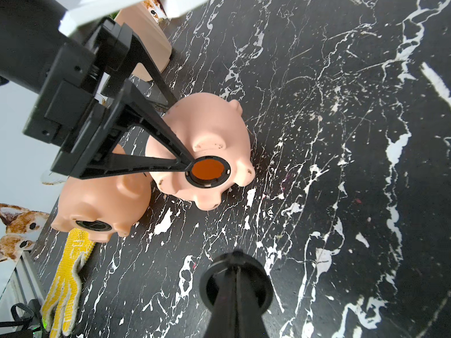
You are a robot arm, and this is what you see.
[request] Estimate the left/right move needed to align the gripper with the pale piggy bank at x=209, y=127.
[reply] 2.7 cm left
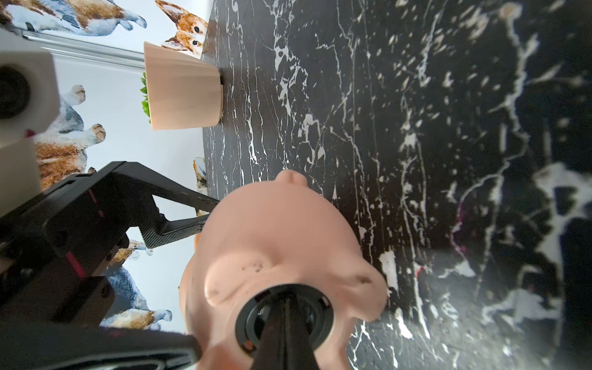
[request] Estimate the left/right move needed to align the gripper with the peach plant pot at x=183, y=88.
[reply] 17.6 cm left
